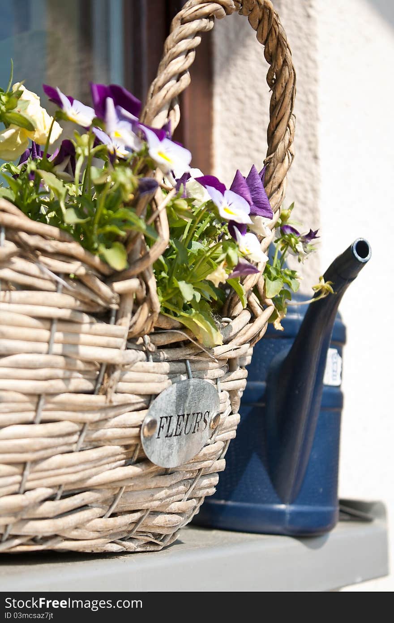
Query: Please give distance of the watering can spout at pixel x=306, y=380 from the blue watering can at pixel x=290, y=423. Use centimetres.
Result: 3.8 centimeters.
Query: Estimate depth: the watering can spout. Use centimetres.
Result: 75.3 centimeters.
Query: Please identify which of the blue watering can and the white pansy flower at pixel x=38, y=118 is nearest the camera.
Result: The white pansy flower.
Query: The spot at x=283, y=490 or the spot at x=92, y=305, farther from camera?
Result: The spot at x=283, y=490.
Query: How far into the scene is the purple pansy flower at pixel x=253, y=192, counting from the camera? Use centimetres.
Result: 62.0 centimeters.
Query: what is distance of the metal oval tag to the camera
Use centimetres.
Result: 59.0 centimeters.
